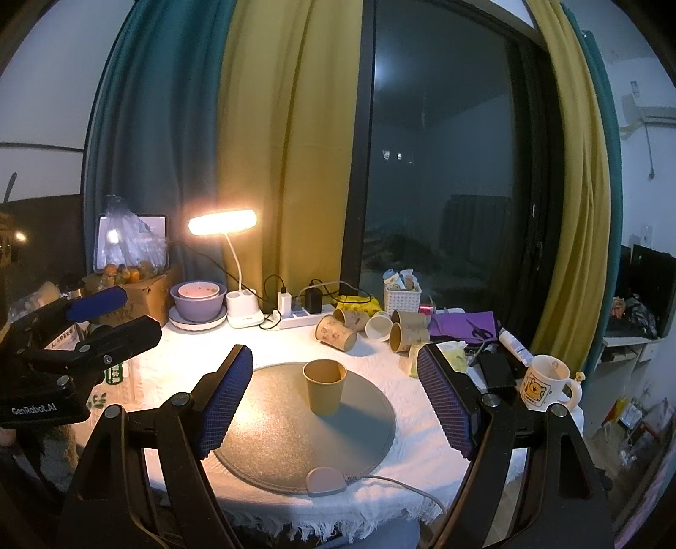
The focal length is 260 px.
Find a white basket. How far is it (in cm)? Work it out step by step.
Location: (397, 300)
Endpoints: (383, 300), (419, 304)
Size in the image = √((419 - 383)² + (304 - 300)²) = 36 px
True size ≈ 10.4 cm
Depth = focal length × true size / size in the image = 260 × 10.4 / 36 = 75.1 cm
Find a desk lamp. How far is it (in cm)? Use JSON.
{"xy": [245, 313], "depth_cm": 71.1}
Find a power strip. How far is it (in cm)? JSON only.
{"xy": [301, 317], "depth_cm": 72.1}
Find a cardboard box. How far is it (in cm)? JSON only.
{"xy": [148, 296], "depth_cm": 51.3}
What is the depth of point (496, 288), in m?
1.10
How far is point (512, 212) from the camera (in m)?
1.00
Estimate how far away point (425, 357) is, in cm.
10.6
